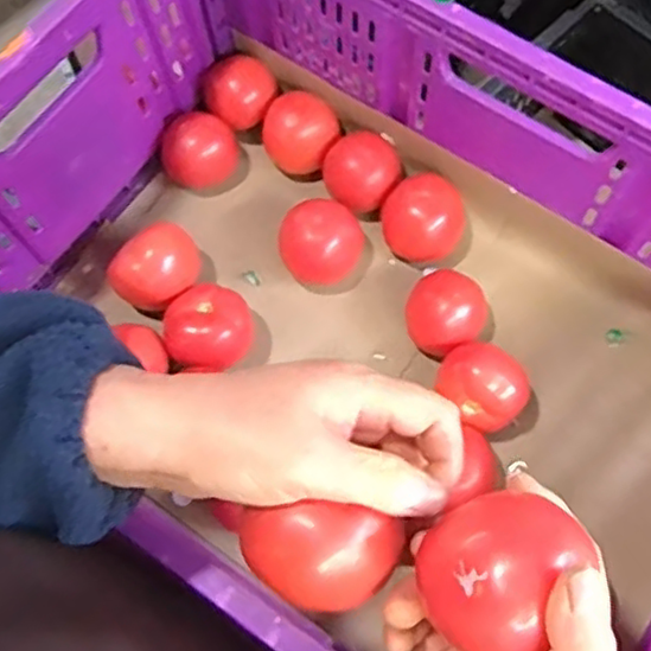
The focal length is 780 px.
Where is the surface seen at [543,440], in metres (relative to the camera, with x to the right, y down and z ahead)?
(0.181, 0.095, 0.631)

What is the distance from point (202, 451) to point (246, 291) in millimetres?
395

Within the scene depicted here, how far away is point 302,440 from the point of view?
11.49 inches

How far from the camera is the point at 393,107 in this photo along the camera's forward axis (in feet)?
2.114

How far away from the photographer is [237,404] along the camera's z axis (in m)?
0.301

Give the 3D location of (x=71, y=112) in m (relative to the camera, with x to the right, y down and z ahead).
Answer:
(-0.186, -0.157, 0.583)

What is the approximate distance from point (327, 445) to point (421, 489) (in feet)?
0.139

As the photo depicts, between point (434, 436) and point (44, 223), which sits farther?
point (44, 223)

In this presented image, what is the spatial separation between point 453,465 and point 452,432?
0.046 ft

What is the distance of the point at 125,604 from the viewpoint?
1.113 feet

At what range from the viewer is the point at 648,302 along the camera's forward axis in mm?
660

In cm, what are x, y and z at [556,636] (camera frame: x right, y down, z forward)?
(7.9, 10.6, 26.1)

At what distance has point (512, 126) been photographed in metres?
0.569

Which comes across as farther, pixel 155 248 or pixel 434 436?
pixel 155 248

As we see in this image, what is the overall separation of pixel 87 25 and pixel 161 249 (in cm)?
17.6

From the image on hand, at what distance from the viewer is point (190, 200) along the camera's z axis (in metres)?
0.718

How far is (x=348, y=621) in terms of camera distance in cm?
58.9

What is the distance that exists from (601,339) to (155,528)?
1.390ft

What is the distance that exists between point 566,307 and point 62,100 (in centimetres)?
43.8

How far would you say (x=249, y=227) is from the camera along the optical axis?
70.4 centimetres
